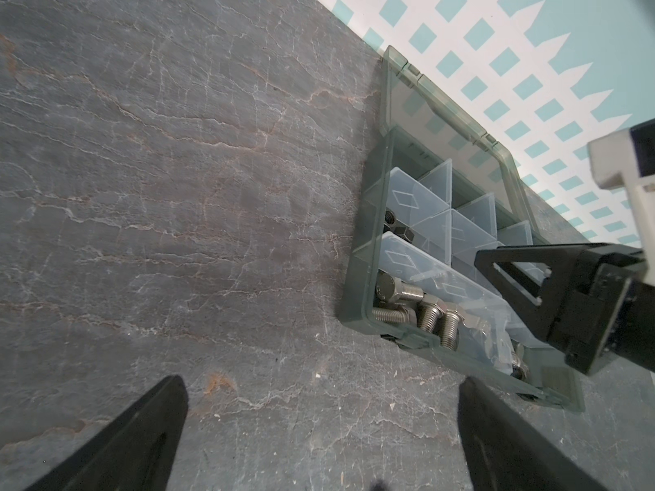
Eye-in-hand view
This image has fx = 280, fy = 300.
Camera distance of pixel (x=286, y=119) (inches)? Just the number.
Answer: 10.9
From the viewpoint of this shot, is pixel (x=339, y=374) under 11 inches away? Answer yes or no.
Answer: Yes.
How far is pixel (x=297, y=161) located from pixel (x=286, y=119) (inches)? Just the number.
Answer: 1.8
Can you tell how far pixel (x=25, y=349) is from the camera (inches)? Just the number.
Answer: 5.5
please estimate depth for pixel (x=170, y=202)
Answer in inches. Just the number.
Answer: 7.7
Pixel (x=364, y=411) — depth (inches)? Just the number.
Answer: 9.0
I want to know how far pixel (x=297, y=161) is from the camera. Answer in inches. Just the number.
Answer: 10.6
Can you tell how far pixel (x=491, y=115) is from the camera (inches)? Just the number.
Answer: 19.5
